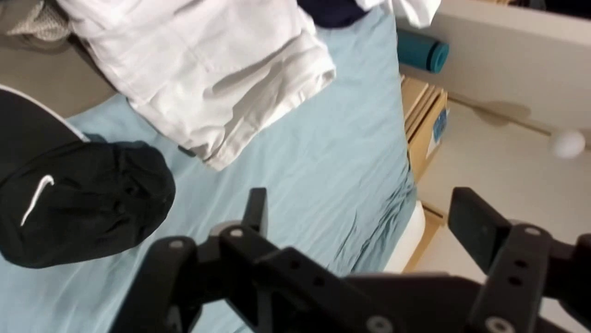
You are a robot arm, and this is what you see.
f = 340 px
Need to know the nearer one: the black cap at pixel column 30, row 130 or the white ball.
the black cap
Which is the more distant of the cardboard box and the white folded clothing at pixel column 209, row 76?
the cardboard box
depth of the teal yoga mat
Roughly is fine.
75 inches
